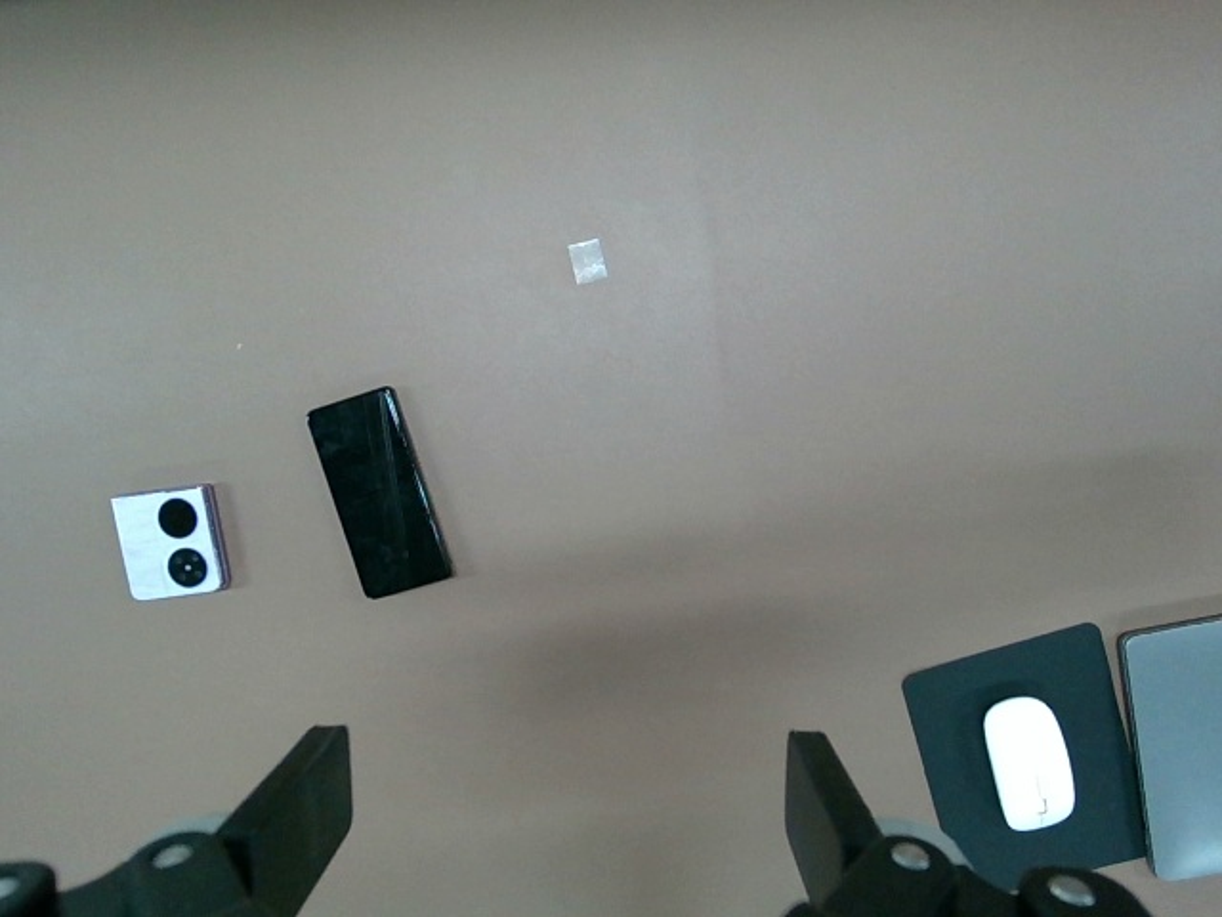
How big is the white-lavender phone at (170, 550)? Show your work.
True span ≈ 8.3 cm
Edge pixels: (160, 492), (179, 596)
Span in the image = √((179 − 160)² + (596 − 492)²) = 106 px
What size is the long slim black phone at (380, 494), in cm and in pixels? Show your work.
True span ≈ 15.6 cm
Edge pixels: (348, 398), (411, 588)
Span in the image = √((411 − 348)² + (588 − 398)²) = 200 px
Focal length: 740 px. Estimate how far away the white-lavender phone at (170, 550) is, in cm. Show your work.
Distance from the camera = focal length × true span / span in the image = 740 × 8.3 / 106 = 57.9 cm
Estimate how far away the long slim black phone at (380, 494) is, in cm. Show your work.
Distance from the camera = focal length × true span / span in the image = 740 × 15.6 / 200 = 57.7 cm
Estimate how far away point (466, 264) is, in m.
0.561
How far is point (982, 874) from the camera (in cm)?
60.6
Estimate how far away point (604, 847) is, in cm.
61.2
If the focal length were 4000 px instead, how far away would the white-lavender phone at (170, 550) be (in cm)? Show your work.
Distance from the camera = focal length × true span / span in the image = 4000 × 8.3 / 106 = 313.2 cm
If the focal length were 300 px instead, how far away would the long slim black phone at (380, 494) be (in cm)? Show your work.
Distance from the camera = focal length × true span / span in the image = 300 × 15.6 / 200 = 23.4 cm
